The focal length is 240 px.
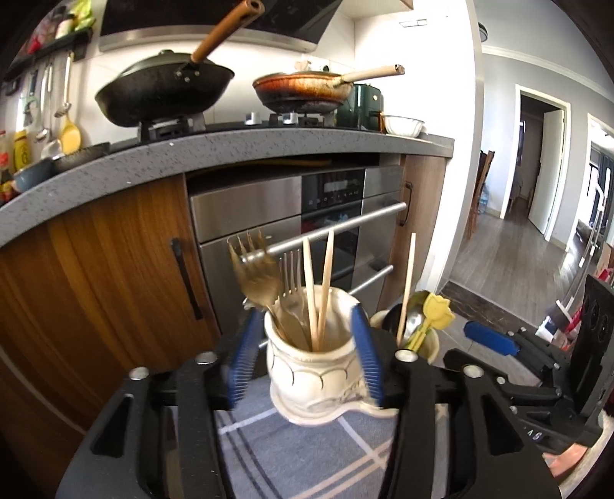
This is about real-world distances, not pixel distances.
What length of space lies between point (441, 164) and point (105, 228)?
109.2 cm

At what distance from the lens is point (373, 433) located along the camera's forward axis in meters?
0.21

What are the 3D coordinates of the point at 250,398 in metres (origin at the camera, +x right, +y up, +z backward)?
(-0.073, -0.186, -0.257)

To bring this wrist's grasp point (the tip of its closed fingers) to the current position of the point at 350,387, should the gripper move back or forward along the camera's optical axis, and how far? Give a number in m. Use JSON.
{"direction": "forward", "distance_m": 0.053}

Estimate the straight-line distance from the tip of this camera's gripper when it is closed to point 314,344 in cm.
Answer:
7.0

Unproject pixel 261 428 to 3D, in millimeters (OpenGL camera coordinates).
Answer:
(-53, -208, -220)

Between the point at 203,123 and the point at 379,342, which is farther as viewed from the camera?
the point at 203,123

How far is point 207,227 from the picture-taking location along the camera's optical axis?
331mm

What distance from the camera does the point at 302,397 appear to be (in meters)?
0.18

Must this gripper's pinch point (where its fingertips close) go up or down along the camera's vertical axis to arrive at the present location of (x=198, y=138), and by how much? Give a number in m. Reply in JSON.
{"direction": "up", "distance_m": 0.176}

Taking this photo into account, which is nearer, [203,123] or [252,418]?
[252,418]

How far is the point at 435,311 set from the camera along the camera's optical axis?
20.2cm

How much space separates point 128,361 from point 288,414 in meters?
0.31

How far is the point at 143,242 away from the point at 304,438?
0.33m

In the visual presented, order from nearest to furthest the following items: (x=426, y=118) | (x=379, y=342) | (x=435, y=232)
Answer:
(x=379, y=342) < (x=426, y=118) < (x=435, y=232)

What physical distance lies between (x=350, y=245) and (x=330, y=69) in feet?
3.18

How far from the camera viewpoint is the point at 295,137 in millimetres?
334

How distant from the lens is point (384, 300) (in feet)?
3.02

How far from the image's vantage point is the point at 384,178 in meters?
0.58

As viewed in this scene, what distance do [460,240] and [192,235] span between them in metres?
1.32

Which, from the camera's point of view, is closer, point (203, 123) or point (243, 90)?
point (203, 123)

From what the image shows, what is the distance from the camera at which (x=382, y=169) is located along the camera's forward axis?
563mm

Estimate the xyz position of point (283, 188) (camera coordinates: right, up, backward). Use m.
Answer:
(-0.041, 0.112, -0.395)

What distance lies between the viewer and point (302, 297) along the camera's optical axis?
0.708ft

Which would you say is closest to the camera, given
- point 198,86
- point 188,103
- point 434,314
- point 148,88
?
point 434,314

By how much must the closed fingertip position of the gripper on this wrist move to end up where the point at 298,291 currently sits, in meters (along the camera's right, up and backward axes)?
(-0.007, 0.000, -0.087)

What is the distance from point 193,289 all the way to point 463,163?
1075mm
